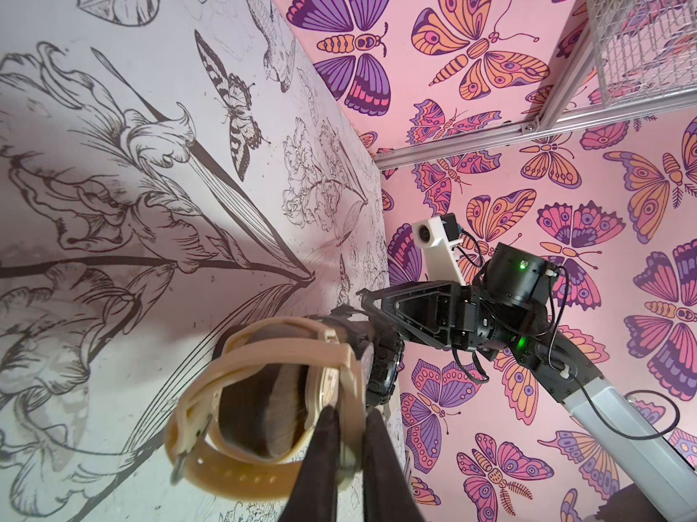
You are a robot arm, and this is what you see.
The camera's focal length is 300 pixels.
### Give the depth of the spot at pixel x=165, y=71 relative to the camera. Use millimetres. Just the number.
179

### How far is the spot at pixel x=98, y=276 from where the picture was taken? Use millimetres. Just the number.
135

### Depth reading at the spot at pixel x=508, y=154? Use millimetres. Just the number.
735

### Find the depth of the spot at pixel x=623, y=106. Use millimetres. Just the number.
642

